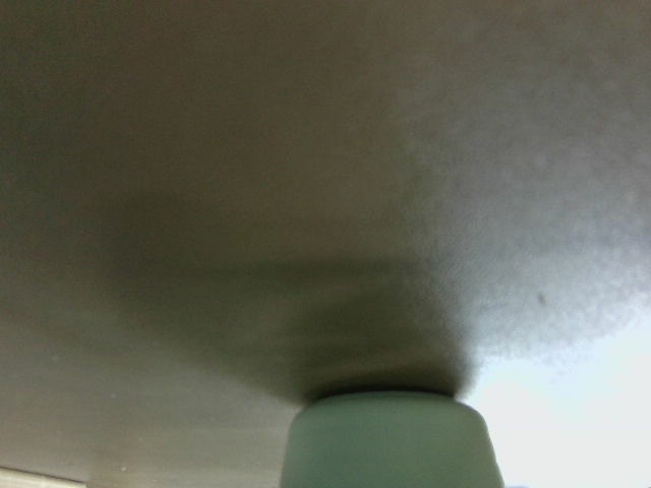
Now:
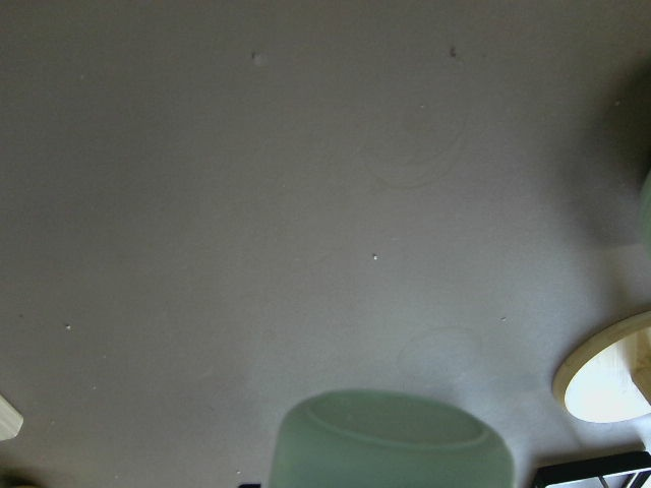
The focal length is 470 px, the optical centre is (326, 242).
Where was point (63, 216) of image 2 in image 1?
[107, 440]
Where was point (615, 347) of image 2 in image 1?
out of view
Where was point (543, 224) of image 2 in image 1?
out of view
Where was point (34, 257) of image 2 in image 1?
[77, 449]
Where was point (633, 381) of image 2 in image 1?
out of view
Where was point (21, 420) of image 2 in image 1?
out of view
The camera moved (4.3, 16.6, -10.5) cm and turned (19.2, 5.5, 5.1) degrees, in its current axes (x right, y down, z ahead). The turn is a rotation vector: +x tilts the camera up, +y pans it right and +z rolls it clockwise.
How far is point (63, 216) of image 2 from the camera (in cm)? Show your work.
Match in image 1: (107, 440)
Lens distortion: small
Corrected for the turn = (107, 440) rotated by (-19.2, -5.5, -5.1) degrees = (15, 717)
Shift in y = 717 − 216 = 501 px
Pixels from centre = 717 − 242 = 475 px
Depth = (focal length × move down − pixels from centre × move ahead) / shift = (470 × 16.6 − 475 × (-10.5)) / 501 = (7802 − (-4987.5)) / 501 = 12789.5 / 501 = 25.5 cm
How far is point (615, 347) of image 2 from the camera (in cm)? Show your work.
Match in image 1: out of view, so can't triangulate
Estimated depth ≈ 37.7 cm
